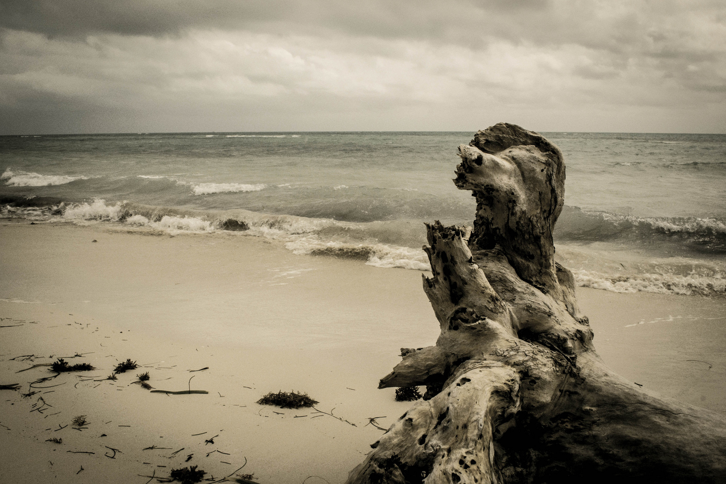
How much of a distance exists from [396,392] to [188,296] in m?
4.48

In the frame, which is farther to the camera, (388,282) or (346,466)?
(388,282)

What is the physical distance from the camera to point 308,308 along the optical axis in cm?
653

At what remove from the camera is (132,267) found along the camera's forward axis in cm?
858

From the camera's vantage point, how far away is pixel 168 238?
11.3 meters

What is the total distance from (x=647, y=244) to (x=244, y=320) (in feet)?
33.9

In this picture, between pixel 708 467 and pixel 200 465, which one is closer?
pixel 708 467

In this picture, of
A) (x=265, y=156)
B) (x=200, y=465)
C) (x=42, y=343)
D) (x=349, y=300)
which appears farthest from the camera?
(x=265, y=156)

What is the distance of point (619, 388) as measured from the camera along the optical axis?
2.59m

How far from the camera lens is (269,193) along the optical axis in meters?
17.5

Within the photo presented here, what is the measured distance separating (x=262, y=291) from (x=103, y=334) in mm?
2645

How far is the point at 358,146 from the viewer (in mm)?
46500

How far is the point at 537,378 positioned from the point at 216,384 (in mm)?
2979

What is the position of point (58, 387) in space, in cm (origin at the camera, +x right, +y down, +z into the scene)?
(-272, 130, 362)

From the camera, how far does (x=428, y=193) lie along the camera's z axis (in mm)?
16438

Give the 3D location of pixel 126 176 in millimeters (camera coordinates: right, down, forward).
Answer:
(-12567, -3490, 21531)

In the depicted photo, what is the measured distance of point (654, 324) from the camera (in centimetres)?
591

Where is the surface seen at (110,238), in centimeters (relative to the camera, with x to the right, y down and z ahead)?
(-696, -10, 1115)

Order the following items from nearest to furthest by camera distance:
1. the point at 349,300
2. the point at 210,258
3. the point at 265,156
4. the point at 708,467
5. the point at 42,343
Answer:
the point at 708,467, the point at 42,343, the point at 349,300, the point at 210,258, the point at 265,156

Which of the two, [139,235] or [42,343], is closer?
[42,343]

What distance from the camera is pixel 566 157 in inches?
1173

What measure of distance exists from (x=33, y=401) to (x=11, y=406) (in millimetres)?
136

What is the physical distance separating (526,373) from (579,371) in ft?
1.66
